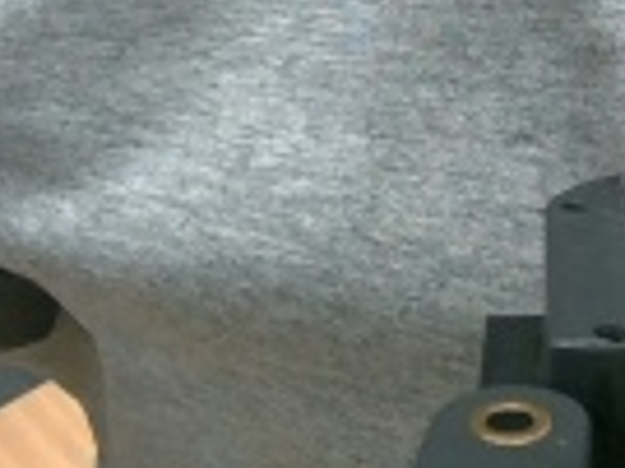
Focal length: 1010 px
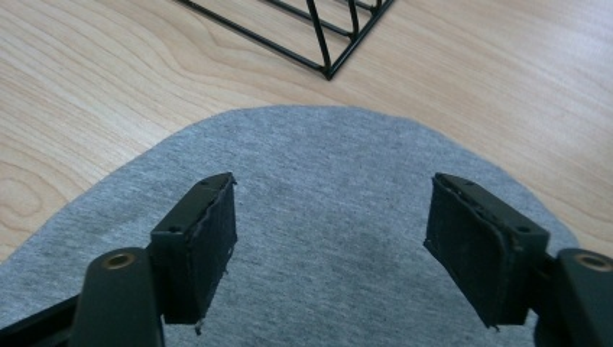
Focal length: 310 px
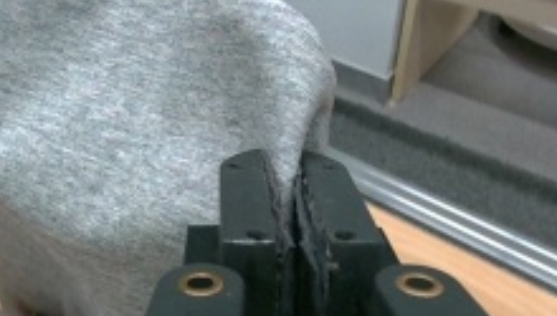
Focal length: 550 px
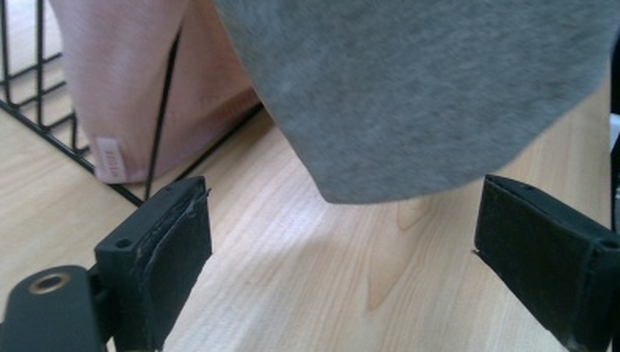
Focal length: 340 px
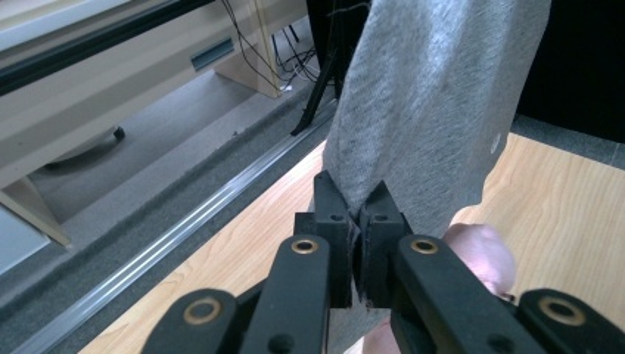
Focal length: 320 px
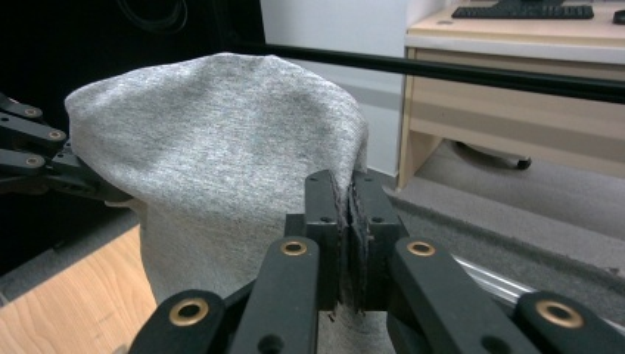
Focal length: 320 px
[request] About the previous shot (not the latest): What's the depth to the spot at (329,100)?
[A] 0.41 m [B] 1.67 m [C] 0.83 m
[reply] B
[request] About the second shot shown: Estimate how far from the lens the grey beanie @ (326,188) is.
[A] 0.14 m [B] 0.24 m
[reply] A
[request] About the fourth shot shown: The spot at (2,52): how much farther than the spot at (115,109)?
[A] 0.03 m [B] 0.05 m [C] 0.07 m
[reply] C
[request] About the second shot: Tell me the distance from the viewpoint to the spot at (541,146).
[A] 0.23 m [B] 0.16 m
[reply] B
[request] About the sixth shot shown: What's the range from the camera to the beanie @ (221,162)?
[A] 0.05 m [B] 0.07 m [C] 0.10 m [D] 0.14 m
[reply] D
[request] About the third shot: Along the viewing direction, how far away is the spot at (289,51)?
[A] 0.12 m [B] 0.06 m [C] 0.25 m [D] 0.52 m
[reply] A
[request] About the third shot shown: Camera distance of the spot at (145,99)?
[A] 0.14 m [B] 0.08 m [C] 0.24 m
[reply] A
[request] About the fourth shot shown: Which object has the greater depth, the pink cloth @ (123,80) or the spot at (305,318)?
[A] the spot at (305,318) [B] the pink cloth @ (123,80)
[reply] A
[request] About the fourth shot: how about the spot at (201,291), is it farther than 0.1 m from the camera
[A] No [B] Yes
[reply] B
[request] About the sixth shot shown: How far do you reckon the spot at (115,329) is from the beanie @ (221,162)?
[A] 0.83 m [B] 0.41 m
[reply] B
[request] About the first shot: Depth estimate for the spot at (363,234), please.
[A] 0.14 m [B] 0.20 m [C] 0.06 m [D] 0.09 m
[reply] A
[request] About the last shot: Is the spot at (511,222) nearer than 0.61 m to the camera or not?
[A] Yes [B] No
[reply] B
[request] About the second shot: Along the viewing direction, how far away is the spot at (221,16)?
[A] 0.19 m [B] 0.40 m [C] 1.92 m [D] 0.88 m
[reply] A
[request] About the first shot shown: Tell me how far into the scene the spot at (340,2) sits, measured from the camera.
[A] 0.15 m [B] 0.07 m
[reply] A
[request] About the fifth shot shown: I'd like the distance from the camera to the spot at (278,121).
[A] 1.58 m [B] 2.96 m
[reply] A
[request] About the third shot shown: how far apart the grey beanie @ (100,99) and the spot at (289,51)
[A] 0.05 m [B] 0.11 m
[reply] A
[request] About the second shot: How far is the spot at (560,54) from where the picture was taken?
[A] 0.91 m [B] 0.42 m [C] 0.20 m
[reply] C
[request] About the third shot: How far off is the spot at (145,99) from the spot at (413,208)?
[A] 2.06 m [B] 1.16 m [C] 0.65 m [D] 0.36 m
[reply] B
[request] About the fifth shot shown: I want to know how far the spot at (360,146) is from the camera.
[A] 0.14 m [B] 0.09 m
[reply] B
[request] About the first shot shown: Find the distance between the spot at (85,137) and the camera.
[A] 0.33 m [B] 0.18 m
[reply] B
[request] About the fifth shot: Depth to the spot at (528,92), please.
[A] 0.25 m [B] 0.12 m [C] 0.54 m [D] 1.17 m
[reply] D
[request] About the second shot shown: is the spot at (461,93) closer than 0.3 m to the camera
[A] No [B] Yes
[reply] B
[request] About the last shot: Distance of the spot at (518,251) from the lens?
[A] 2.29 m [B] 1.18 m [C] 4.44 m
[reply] B
